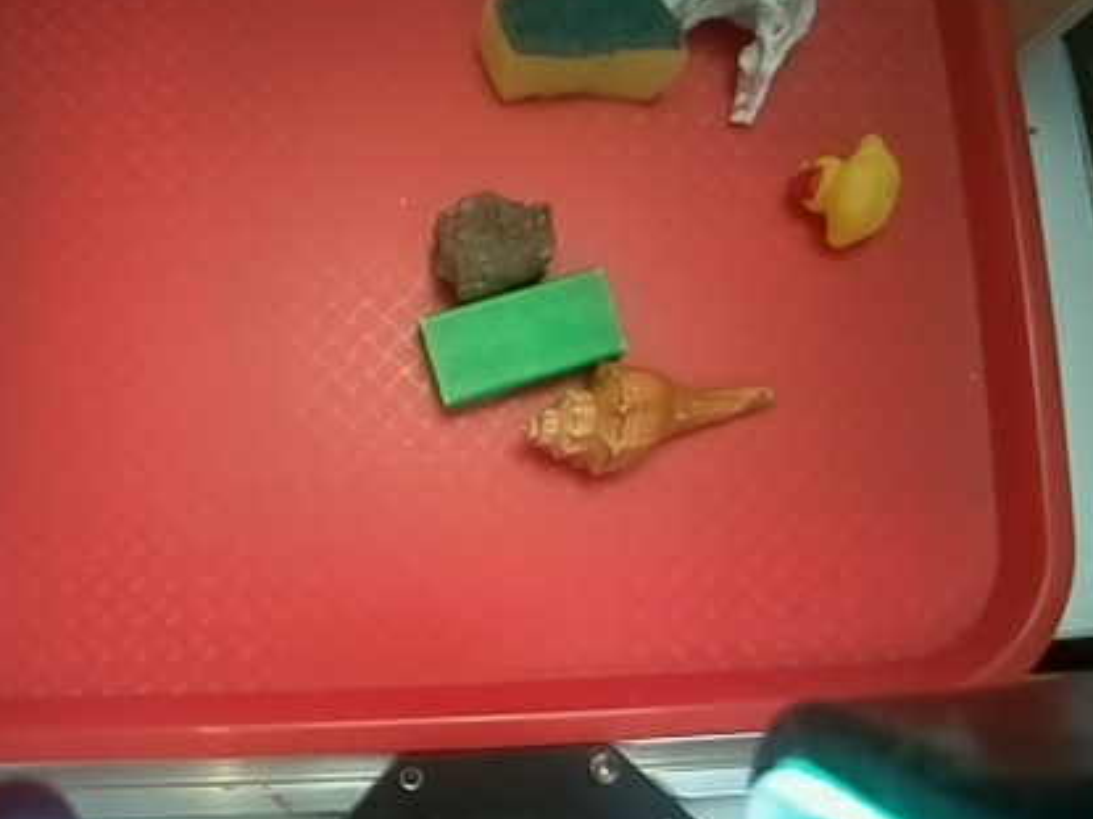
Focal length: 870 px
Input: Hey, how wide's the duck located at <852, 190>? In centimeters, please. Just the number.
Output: 3.0
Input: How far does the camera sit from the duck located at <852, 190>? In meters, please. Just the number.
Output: 0.271
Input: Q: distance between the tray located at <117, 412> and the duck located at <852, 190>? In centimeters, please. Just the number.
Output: 25.0
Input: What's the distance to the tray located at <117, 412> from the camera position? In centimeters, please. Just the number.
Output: 28.8
